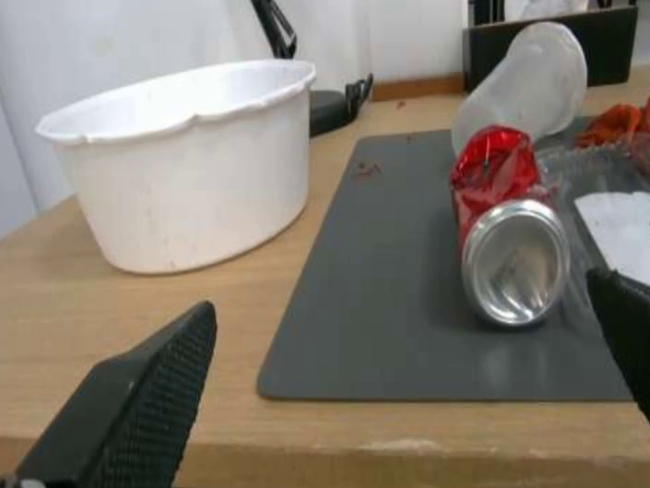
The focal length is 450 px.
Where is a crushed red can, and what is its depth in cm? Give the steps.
Location: (514, 239)
Edges: (458, 232), (558, 219)
Span in the image = √((558 − 458)² + (232 − 219)²) = 101 px
True span ≈ 5.0 cm
Depth = focal length × true span ÷ span in the image = 450 × 5.0 ÷ 101 = 22.3 cm
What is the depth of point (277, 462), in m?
0.209
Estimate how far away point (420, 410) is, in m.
0.212
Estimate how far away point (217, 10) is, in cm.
79.8
